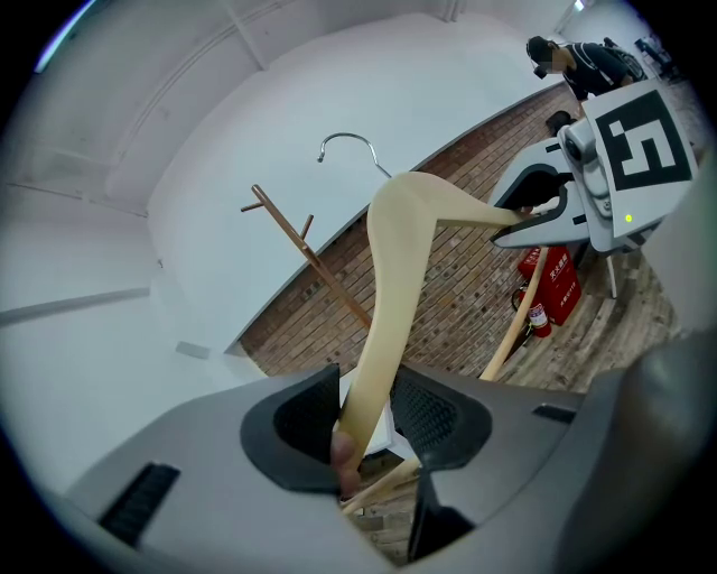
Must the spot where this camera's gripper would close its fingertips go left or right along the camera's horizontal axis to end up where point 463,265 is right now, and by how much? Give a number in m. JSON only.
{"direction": "right", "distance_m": 0.603}

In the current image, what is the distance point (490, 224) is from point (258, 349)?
1.381 metres

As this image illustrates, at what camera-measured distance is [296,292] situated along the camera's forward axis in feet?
3.280

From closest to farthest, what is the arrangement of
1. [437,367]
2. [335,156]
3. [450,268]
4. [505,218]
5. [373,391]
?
[373,391] → [505,218] → [335,156] → [450,268] → [437,367]

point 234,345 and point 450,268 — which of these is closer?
point 450,268

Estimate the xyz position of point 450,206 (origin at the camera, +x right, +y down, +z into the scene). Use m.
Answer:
(0.071, -0.061, 0.117)

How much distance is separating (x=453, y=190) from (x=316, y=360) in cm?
115.4

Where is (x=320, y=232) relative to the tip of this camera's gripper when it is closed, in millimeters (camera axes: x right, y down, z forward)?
(-207, -314, 709)

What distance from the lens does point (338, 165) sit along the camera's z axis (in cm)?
77.0

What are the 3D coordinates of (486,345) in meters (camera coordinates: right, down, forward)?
(0.868, 0.424, 0.969)

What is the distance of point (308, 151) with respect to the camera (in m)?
0.764

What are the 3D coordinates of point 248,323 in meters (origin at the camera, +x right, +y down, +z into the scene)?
(-0.683, 0.238, 0.904)

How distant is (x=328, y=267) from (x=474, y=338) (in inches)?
40.92

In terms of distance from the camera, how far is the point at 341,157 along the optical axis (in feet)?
2.505

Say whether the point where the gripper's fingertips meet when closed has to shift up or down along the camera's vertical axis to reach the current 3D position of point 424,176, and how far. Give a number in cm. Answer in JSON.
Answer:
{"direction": "up", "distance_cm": 13.8}

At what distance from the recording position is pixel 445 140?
2.380 feet

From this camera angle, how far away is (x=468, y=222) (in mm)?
125

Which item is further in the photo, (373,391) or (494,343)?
(494,343)

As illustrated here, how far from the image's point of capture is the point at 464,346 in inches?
38.46

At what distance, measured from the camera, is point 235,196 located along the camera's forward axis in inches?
31.85

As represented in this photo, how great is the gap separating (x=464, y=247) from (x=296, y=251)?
95.2 centimetres

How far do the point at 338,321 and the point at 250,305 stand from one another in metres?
0.537

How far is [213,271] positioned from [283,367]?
0.797m

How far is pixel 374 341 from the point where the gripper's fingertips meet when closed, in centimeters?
3.6

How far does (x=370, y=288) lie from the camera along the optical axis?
96.9 centimetres

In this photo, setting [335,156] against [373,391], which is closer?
[373,391]

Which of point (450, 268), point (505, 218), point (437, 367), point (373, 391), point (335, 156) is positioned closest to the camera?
point (373, 391)
